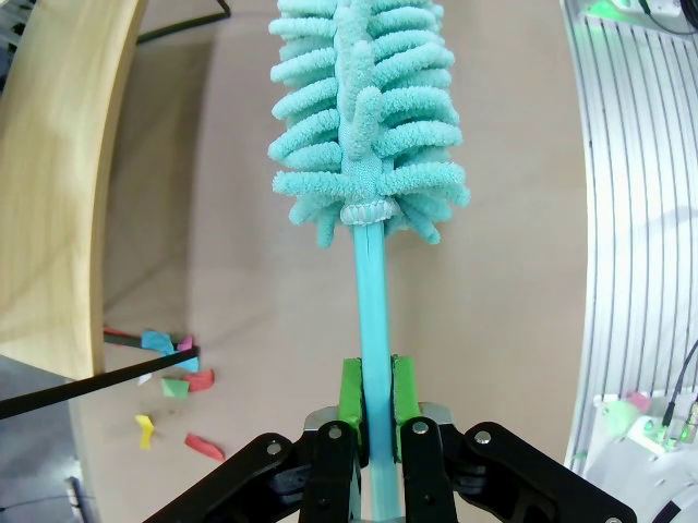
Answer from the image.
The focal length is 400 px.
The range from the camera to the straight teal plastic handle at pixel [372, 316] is 0.122 meters.
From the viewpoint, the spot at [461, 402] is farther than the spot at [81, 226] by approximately 0.115 meters.
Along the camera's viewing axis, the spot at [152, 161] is 0.411 meters out.
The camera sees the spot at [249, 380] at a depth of 0.386 meters.
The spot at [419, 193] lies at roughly 0.117 meters from the camera.
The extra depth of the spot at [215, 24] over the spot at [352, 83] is 0.296 meters.
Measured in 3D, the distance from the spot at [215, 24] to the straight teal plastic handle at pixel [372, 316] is 0.460 meters.
